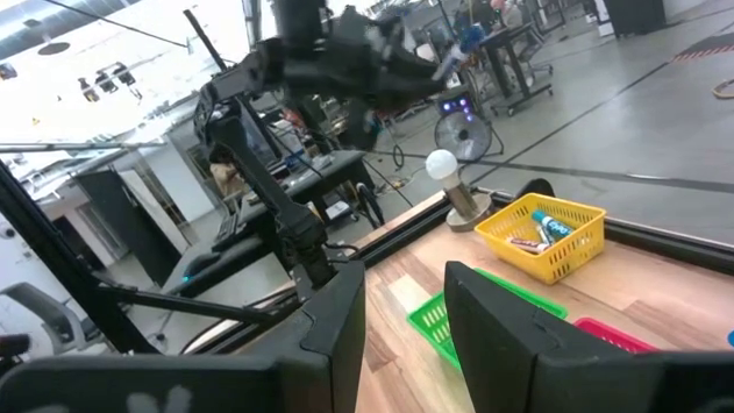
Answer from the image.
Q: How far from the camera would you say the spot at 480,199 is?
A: The camera is 0.75 metres from the spot at 480,199.
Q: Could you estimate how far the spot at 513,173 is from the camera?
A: It's about 3.10 metres away.
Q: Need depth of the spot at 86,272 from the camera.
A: Its depth is about 0.64 metres.
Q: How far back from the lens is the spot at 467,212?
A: That's 0.72 metres.
